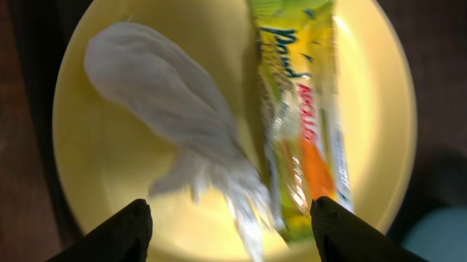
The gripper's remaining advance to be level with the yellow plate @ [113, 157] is 1.1 in.
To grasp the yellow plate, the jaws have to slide left.
